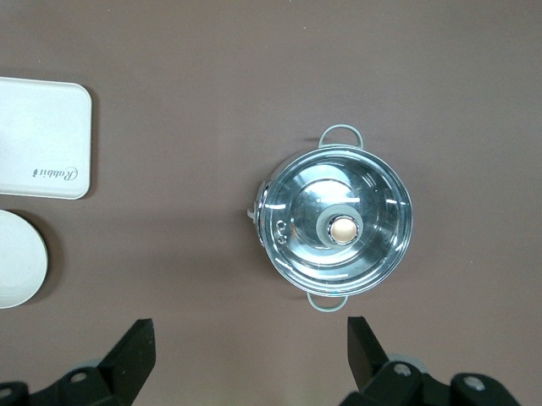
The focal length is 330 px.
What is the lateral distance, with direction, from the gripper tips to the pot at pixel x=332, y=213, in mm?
100 mm right
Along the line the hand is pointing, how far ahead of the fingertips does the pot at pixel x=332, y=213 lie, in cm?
31.9 cm
